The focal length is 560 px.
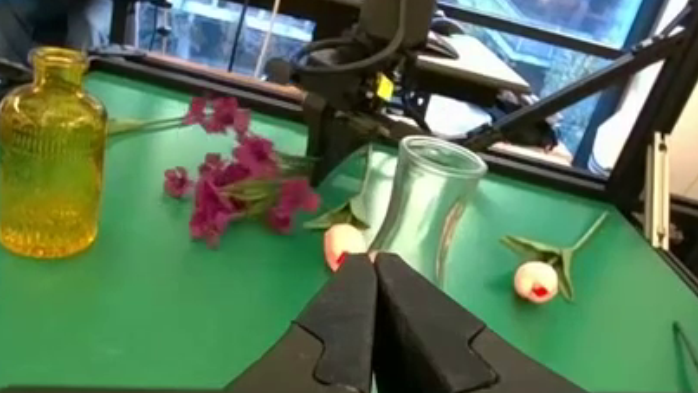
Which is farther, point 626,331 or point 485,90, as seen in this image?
point 485,90

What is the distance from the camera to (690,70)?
2.283 ft

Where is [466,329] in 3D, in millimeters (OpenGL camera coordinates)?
(15, -17, -73)

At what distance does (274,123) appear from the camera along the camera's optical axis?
0.75 m

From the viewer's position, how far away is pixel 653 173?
0.69 meters

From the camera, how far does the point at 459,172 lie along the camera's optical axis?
0.855 feet

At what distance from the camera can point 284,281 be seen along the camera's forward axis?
1.396 feet

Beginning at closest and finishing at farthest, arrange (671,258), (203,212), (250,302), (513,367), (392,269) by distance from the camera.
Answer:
(513,367) → (392,269) → (250,302) → (203,212) → (671,258)

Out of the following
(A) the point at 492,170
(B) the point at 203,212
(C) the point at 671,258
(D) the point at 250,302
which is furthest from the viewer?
(A) the point at 492,170

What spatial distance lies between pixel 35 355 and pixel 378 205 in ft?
1.06

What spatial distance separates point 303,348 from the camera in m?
0.07

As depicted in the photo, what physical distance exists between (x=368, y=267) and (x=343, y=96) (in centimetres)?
40.2

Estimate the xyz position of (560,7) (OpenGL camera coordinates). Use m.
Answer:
(1.239, 1.114, -3.321)

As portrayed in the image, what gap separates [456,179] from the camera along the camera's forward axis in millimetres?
262

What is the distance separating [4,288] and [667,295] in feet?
1.96

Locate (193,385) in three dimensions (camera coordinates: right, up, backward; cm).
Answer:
(-8.8, -10.6, -31.3)

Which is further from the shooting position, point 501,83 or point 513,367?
point 501,83

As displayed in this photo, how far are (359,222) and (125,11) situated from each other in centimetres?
222.7

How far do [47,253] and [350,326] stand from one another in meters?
0.36

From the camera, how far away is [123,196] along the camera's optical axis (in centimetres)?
47.4

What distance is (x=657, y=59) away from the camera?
713mm

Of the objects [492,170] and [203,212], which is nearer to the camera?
[203,212]

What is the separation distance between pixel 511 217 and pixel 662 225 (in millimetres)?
176
